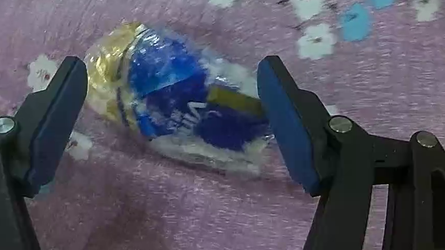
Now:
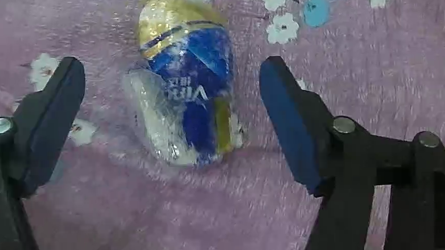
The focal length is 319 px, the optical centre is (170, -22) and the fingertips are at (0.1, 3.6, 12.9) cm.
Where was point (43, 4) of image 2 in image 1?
out of view
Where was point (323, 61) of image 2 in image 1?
[360, 83]
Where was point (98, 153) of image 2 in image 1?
[105, 154]
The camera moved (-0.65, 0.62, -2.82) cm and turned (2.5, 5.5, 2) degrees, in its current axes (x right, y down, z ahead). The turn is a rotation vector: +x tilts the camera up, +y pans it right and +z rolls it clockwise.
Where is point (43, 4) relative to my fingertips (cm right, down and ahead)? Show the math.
In image 1: out of view, so can't triangulate
Depth by eye ≈ 20.4 cm
Right of the camera ≈ -8.7 cm
Down from the camera ≈ 1.8 cm
Offset = (right, down, depth) - fingertips = (-8.7, 1.8, 20.4) - (0.1, 3.6, 12.9) = (-8.8, -1.8, 7.5) cm
Is that point where the fingertips would close? no
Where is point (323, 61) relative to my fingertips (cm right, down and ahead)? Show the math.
In image 1: (360, 83)
Lens distortion: too large to triangulate
Depth by eye ≈ 16.1 cm
Right of the camera ≈ 8.7 cm
Down from the camera ≈ 4.7 cm
Offset = (right, down, depth) - fingertips = (8.7, 4.7, 16.1) - (0.1, 3.6, 12.9) = (8.6, 1.1, 3.2) cm
Is that point where the fingertips would close? no
